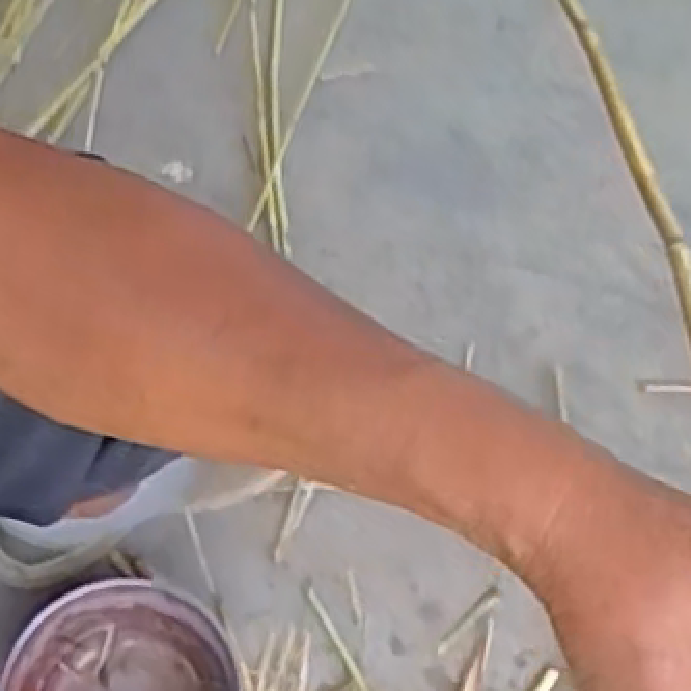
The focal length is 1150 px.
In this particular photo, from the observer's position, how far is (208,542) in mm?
888

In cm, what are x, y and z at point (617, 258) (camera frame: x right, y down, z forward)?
(24.1, -7.8, 106.1)

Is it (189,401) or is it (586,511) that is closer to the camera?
(586,511)

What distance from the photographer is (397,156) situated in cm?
111.4

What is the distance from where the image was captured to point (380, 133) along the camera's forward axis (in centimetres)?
112.3

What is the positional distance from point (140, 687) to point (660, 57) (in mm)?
808

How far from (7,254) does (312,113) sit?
30.53 inches

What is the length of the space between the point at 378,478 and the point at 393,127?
82.6cm

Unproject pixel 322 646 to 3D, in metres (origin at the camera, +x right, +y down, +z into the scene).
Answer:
(-0.018, 0.225, 0.863)

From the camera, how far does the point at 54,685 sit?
811 mm

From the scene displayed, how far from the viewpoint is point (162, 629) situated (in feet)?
2.71

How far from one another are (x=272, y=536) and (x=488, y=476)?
1.995ft

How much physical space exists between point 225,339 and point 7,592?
0.59 m

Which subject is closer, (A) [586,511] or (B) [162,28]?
(A) [586,511]

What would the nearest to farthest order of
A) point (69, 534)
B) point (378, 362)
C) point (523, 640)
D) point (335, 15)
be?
point (378, 362), point (69, 534), point (523, 640), point (335, 15)

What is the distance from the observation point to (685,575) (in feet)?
0.96

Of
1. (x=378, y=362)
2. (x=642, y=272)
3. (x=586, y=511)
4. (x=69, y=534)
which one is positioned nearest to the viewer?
(x=586, y=511)

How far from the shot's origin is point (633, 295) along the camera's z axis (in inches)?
41.25

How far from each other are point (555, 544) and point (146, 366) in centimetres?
13.1

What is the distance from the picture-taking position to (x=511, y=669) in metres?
0.86

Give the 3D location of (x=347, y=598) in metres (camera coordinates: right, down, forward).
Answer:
(0.001, 0.193, 0.881)

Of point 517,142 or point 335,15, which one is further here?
point 335,15

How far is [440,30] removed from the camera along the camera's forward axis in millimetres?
1174
